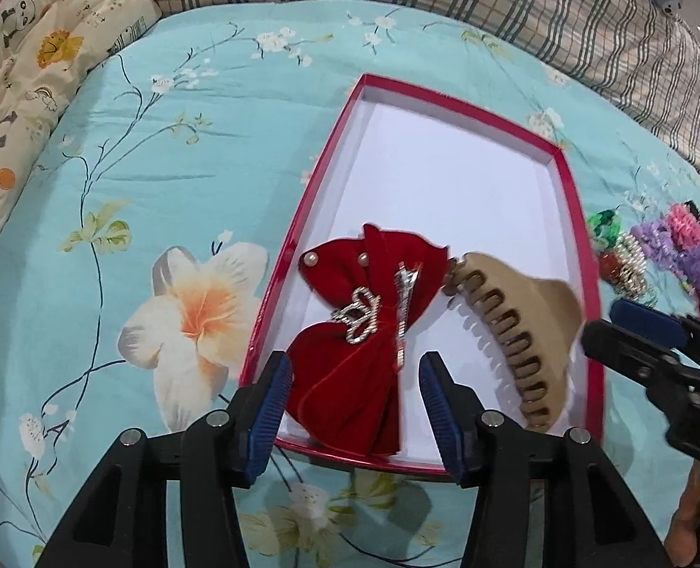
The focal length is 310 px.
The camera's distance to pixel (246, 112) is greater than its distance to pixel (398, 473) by 4 inches.
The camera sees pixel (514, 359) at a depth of 6 inches.
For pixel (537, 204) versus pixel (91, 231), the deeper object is pixel (537, 204).
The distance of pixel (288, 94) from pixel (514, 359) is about 11 inches.
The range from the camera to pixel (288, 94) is 9 inches.
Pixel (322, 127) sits 9 inches from the camera.
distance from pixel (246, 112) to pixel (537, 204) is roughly 10 inches
